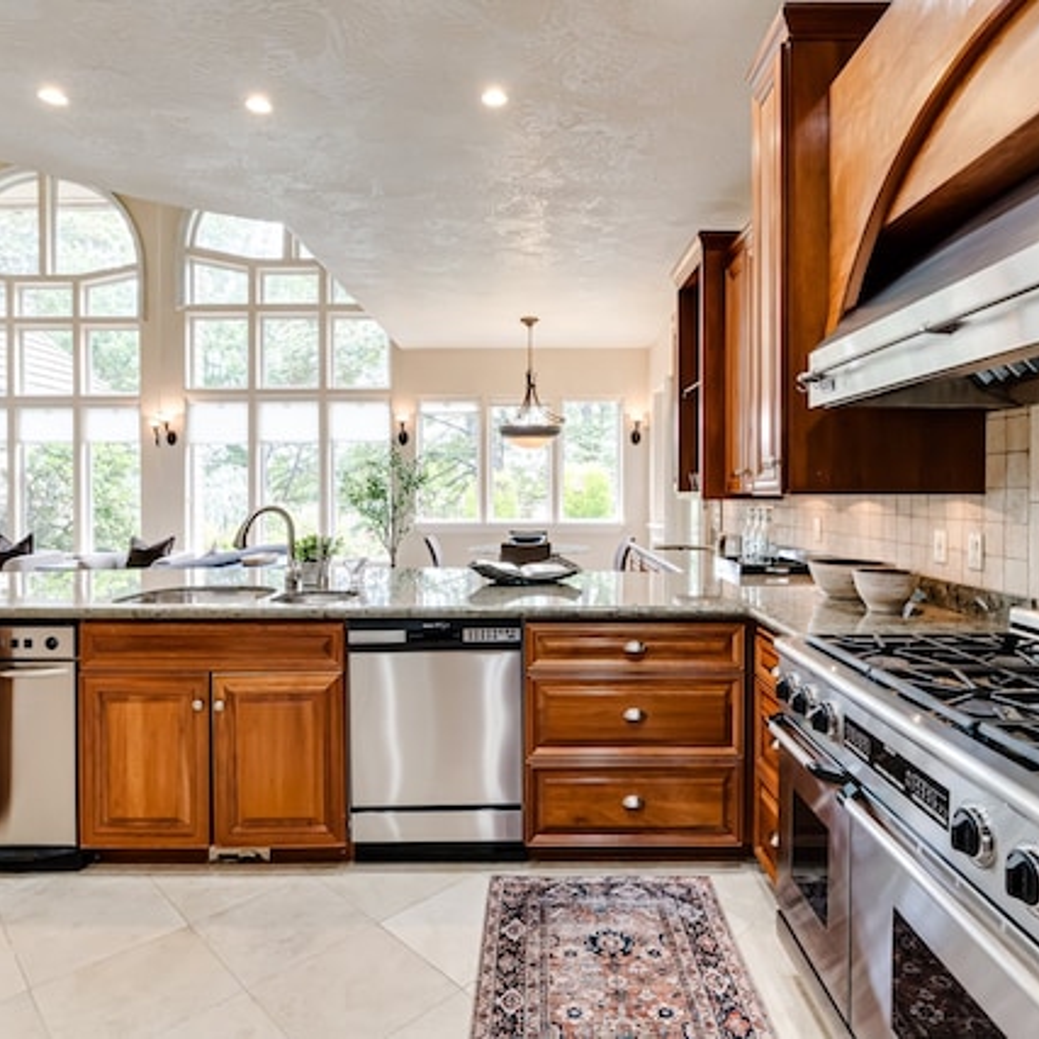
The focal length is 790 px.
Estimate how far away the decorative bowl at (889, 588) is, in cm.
238.9
